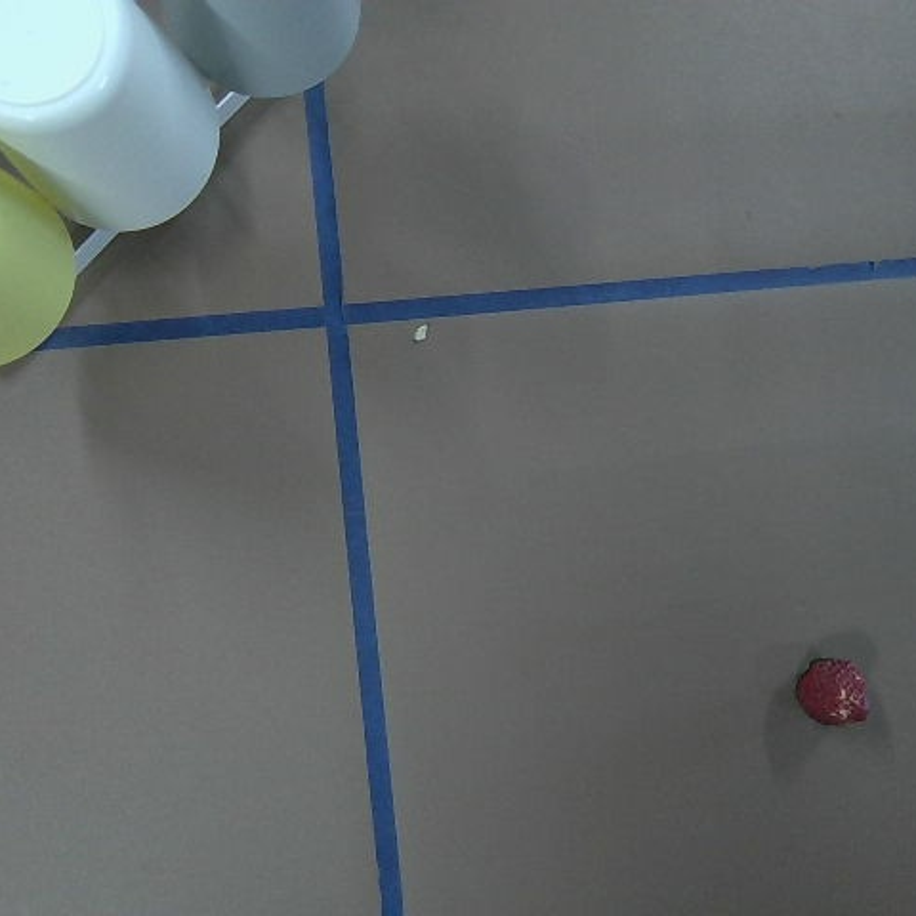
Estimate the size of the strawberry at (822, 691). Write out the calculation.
Actual size ≈ 2.9 cm
Opposite edges: (796, 691), (865, 691)
Apparent size = 865 - 796 = 69 px
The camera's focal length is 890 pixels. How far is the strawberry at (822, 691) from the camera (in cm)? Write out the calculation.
Depth = focal length · actual size / apparent size = 890 · 2.9 / 69 = 37.4 cm
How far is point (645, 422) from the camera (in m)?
0.42
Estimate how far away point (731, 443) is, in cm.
42.8
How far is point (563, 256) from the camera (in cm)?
42.8
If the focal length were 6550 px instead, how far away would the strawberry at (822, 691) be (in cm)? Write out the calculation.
Depth = focal length · actual size / apparent size = 6550 · 2.9 / 69 = 275.3 cm
